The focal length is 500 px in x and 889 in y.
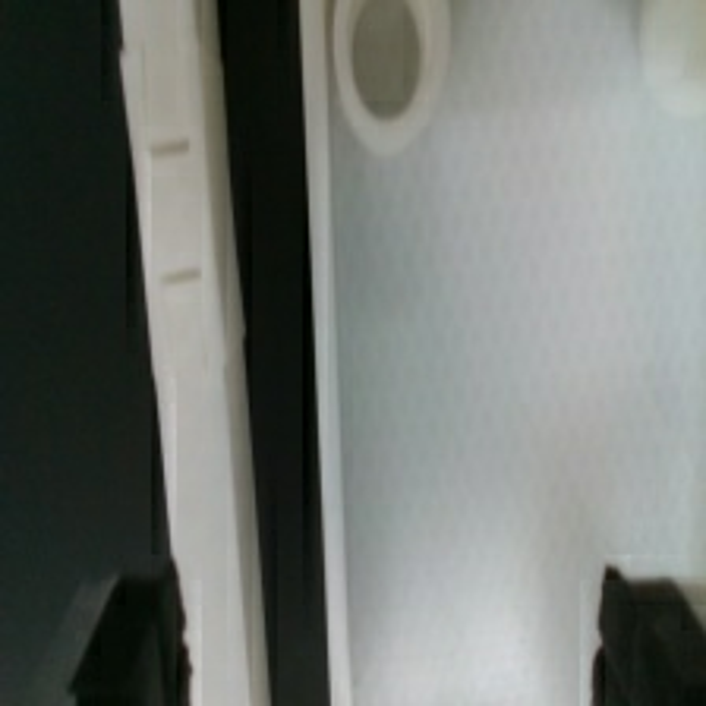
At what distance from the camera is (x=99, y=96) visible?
0.168 meters

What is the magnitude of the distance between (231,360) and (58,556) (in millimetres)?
85

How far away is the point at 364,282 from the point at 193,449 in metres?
0.065

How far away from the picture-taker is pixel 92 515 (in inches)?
7.18

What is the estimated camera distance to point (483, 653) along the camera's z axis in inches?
7.50

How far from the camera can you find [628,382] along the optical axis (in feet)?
0.600

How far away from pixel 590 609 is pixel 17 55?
23.2cm

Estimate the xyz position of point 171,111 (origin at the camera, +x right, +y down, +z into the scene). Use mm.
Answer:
(-53, -38, 142)

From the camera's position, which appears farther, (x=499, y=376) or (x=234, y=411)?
(x=499, y=376)

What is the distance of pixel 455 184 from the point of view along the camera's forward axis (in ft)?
0.570

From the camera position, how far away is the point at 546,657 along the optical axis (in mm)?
192

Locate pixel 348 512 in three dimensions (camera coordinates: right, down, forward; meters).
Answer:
(-0.004, 0.034, 0.183)

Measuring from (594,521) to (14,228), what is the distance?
21.6 cm

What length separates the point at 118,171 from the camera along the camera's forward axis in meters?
0.170

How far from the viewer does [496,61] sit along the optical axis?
0.170 m

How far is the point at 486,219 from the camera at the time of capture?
17.5 cm

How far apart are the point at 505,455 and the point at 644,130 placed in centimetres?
8.0

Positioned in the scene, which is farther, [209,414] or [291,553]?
[291,553]

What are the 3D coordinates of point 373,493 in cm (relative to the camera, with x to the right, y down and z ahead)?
(0.6, 3.0, 18.3)

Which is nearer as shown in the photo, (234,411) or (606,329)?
(234,411)

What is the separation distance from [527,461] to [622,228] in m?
0.057
